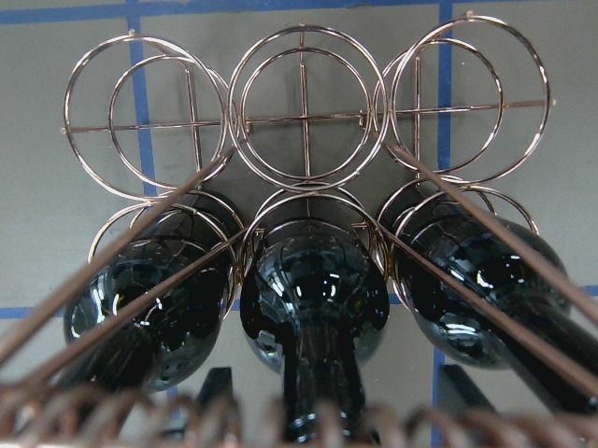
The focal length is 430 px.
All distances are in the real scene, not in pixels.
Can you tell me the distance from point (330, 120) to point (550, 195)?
0.190 m

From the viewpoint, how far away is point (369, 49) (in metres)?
0.331

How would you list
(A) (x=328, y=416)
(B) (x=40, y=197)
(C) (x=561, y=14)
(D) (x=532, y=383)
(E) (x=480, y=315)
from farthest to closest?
(B) (x=40, y=197) > (C) (x=561, y=14) > (E) (x=480, y=315) > (D) (x=532, y=383) > (A) (x=328, y=416)

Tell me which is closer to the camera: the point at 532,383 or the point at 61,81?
the point at 532,383

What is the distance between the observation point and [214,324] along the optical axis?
0.676ft

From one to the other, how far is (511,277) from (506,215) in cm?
18.6

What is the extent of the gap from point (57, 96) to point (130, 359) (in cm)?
26.8

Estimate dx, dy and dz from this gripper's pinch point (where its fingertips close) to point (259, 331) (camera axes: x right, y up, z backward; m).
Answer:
(-0.031, 0.008, -0.039)

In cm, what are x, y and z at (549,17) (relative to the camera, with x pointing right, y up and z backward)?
(18.8, 15.7, -32.7)

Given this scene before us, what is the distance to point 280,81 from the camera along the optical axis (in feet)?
1.102

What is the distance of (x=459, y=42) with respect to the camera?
330 mm

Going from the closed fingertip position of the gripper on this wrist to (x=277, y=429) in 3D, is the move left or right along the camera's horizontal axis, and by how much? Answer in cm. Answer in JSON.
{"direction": "left", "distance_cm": 1.8}

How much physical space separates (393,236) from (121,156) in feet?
0.733

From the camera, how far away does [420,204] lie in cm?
24.8

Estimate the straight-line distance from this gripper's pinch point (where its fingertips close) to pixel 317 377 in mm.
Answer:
28

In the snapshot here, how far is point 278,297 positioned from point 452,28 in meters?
0.259

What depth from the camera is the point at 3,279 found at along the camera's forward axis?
36.9cm

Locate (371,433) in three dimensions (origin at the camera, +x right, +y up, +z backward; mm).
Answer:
(18, -55, -113)

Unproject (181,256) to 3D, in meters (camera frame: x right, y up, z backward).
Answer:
(-0.060, -0.016, -0.218)

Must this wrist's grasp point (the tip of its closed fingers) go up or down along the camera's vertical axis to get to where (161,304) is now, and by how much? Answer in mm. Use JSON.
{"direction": "up", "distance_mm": 24}

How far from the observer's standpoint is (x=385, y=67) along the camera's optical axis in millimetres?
333

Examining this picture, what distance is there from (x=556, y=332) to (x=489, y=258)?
49mm

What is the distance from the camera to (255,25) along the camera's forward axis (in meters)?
0.327

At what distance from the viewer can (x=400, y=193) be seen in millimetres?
344

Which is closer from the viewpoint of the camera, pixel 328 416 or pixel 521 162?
pixel 328 416

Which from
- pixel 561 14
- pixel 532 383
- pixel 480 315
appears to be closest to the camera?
pixel 532 383

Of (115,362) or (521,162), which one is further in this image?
(521,162)
